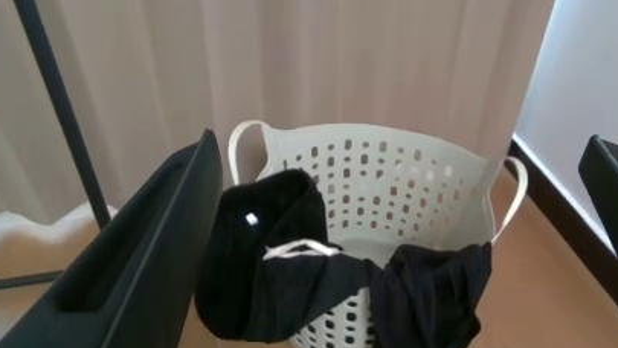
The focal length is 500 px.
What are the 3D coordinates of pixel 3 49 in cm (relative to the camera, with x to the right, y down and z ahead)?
(-54.6, -22.5, 96.1)

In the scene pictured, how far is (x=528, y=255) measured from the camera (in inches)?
44.29

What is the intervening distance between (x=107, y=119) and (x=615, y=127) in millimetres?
1033

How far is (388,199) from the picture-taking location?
3.376ft

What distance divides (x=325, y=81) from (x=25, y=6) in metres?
0.575

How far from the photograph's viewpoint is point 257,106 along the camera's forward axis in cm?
111.6

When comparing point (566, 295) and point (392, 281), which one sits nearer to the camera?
point (392, 281)

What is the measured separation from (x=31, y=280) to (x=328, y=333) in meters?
0.652

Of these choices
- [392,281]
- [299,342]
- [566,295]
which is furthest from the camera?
[566,295]

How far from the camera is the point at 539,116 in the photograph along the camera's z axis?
1.200 m

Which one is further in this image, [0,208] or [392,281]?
[0,208]

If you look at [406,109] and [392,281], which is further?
[406,109]

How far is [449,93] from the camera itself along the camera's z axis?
3.884 ft

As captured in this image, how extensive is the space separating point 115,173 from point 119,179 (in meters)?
0.016

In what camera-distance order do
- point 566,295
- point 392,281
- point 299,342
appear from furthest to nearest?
point 566,295 > point 299,342 > point 392,281

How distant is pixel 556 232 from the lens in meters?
1.182

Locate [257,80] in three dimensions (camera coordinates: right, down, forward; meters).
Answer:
(-0.104, -0.200, 1.077)

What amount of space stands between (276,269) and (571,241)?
2.766 feet

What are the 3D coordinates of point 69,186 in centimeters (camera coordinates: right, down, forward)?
(-52.8, 2.9, 117.2)

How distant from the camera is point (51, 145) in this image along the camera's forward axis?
110.0 centimetres

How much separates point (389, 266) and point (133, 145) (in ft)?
2.202

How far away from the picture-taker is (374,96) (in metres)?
1.144

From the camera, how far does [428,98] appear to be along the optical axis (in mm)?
1184
